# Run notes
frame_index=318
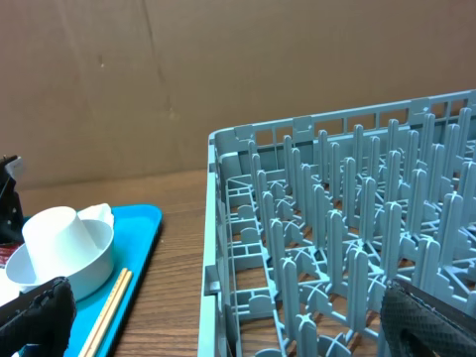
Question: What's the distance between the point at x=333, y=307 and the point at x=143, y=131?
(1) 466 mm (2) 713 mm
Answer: (1) 466 mm

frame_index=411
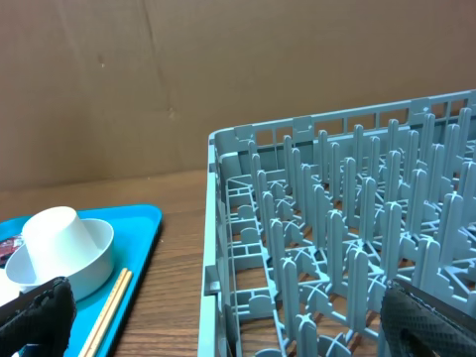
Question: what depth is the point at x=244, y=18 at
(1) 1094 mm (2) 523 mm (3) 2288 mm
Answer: (2) 523 mm

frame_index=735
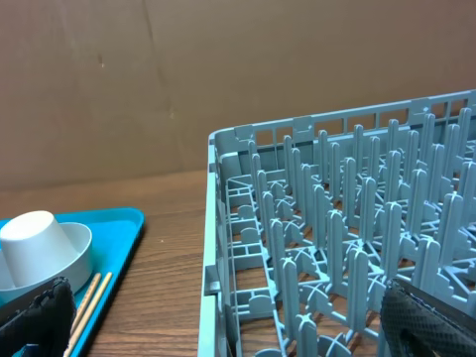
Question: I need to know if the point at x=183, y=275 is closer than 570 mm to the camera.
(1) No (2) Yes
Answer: (2) Yes

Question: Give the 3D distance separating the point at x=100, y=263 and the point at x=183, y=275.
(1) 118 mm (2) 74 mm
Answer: (1) 118 mm

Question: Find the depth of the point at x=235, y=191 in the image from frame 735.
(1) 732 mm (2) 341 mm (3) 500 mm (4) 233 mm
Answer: (3) 500 mm

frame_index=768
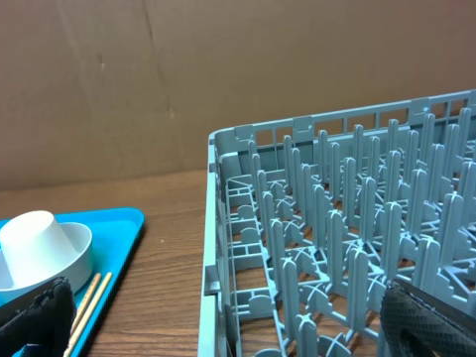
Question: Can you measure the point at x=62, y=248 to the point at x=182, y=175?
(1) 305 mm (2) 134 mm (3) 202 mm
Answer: (1) 305 mm

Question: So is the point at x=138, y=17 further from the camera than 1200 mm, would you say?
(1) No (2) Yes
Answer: (1) No

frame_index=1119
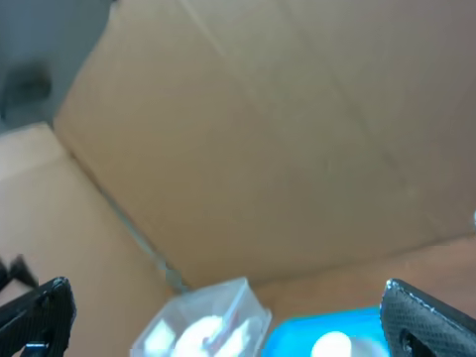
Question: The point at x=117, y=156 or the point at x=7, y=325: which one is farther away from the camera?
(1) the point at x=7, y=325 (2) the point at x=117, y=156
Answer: (2) the point at x=117, y=156

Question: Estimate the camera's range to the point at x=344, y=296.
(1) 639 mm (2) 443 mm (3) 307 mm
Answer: (1) 639 mm

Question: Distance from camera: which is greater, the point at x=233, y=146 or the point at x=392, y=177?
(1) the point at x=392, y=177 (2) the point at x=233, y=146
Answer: (2) the point at x=233, y=146

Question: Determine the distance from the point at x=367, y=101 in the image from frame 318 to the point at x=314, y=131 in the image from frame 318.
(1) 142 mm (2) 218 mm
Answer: (1) 142 mm

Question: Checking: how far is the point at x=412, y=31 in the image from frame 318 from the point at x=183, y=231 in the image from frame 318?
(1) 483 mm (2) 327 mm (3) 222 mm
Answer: (1) 483 mm

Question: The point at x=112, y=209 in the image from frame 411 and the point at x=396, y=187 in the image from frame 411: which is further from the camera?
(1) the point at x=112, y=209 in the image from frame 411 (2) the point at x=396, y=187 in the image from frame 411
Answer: (1) the point at x=112, y=209 in the image from frame 411

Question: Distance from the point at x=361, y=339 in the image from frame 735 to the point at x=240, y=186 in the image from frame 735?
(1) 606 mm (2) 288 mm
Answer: (2) 288 mm

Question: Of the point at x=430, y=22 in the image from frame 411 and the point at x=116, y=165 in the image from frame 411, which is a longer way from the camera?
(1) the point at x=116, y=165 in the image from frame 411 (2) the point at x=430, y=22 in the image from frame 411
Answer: (1) the point at x=116, y=165 in the image from frame 411

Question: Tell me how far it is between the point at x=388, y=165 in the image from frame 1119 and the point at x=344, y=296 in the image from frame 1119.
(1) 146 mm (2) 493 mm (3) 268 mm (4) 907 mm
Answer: (3) 268 mm

